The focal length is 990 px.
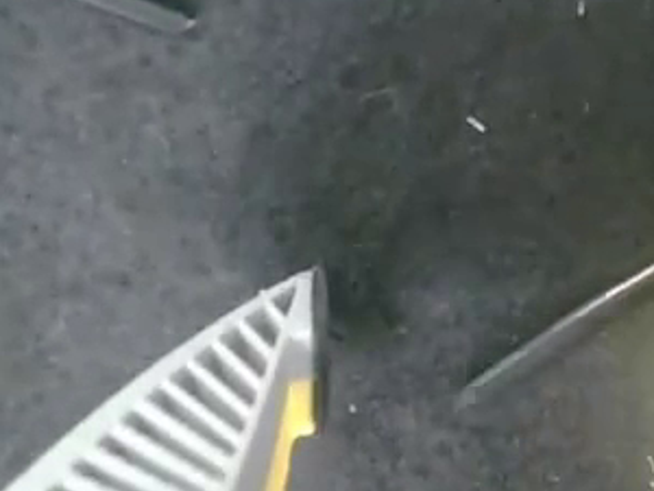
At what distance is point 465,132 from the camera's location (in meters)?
0.114

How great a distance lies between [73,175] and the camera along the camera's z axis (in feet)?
0.391

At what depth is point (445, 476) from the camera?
0.446ft

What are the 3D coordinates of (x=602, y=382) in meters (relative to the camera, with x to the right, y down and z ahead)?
(0.036, 0.018, 0.129)

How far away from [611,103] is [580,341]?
32 mm

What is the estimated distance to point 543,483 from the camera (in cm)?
13.6

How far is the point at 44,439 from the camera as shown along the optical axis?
0.136m

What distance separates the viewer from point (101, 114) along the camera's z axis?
11.6 cm

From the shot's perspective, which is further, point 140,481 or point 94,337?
point 94,337

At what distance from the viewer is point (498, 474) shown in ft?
0.445

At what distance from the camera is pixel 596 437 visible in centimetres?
13.3

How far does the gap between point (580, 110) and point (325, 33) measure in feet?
0.101

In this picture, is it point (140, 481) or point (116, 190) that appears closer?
point (140, 481)

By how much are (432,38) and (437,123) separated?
0.033 feet

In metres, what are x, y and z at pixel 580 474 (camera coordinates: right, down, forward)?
(0.035, 0.031, 0.135)

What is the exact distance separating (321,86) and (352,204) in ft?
0.049

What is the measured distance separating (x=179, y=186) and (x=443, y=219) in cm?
3.2

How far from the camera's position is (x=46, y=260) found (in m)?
0.124

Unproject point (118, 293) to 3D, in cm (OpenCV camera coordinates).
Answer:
(-2.5, 0.6, 12.6)

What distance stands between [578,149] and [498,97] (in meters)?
0.012
